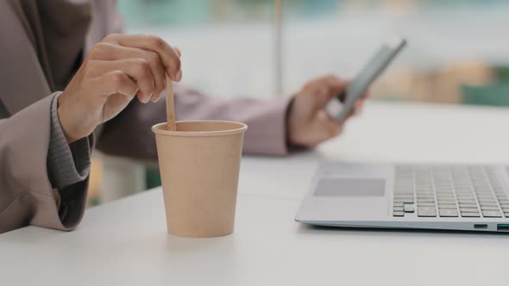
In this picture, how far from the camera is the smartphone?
135 cm.

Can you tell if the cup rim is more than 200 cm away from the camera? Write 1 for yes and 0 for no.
0

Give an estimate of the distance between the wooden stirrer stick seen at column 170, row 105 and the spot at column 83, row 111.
8 cm.

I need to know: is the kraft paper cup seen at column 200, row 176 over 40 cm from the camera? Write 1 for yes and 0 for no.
1

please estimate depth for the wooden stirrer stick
95 cm.

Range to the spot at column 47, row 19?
127 cm.

